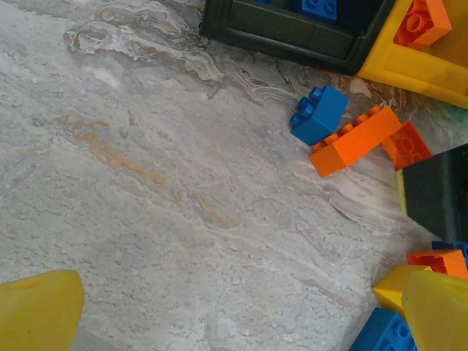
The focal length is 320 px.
(1) In the wrist view, how should the gripper be shifted to sit in line with the black bin at 238,20?
Solution: left: 0.003 m, up: 0.069 m
(2) In the wrist cam view, is the blue brick at 317,120 up or down from where the gripper points, and by how much?
Solution: up: 0.008 m
(3) quick check: the blue brick at 317,120 left or right of the tool tip
Solution: right
(4) from the fingertips, is the glossy orange plastic brick at 345,146 under 0.061 m away
True or false?
Solution: false
(5) How far in front of the tool tip does the blue brick at 317,120 sit along the approach axis, ignoring sideways offset?
Solution: roughly 0.137 m
